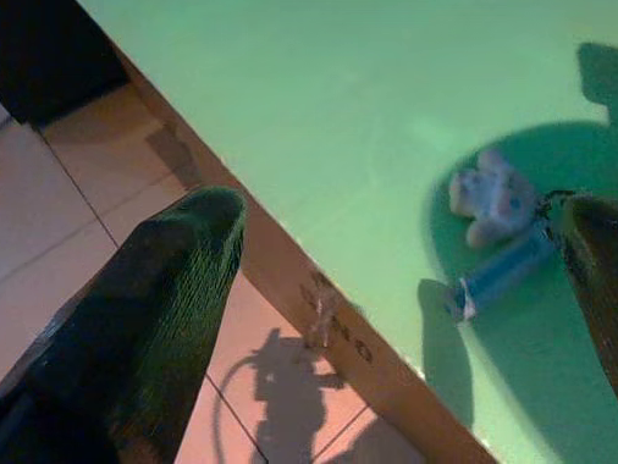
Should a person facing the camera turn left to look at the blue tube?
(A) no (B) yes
(B) yes
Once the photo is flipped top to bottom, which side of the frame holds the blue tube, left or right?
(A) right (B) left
(A) right
